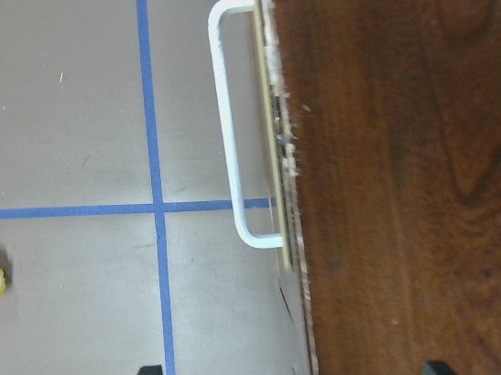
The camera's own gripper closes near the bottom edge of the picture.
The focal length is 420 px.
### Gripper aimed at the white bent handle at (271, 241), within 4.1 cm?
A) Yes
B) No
A)

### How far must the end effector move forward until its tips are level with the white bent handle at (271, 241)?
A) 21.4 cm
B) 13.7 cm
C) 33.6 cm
B)

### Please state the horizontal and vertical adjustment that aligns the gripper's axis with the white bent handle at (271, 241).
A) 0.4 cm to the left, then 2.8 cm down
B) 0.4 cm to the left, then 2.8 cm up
B)

